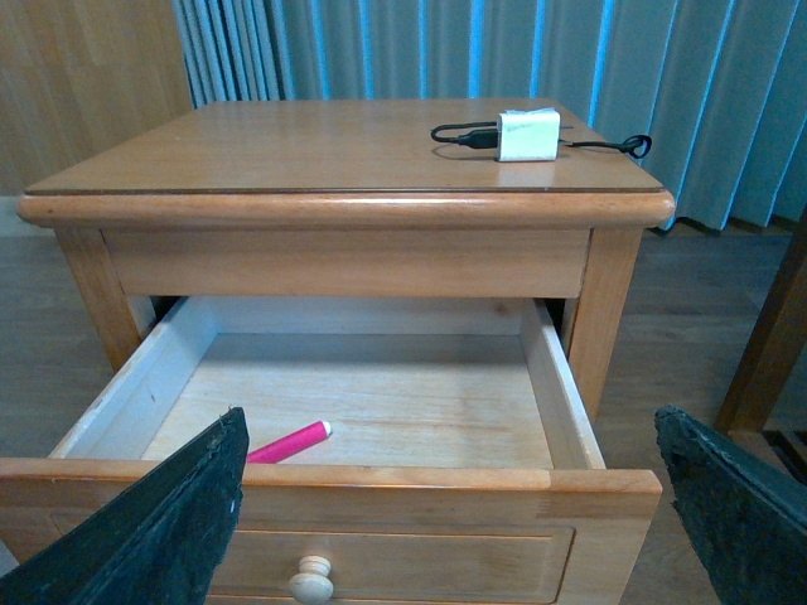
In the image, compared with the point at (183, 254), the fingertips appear lower.
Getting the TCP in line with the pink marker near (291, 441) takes 0.10 m to the left and 0.23 m down.
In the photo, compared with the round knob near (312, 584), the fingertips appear higher.
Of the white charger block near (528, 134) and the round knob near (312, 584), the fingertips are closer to the round knob.
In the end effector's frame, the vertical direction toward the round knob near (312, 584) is down.
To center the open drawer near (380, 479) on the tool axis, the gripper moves 0.02 m to the left and 0.13 m down.
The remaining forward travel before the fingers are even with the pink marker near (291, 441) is 0.22 m.
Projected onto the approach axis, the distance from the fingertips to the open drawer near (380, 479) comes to 0.10 m.
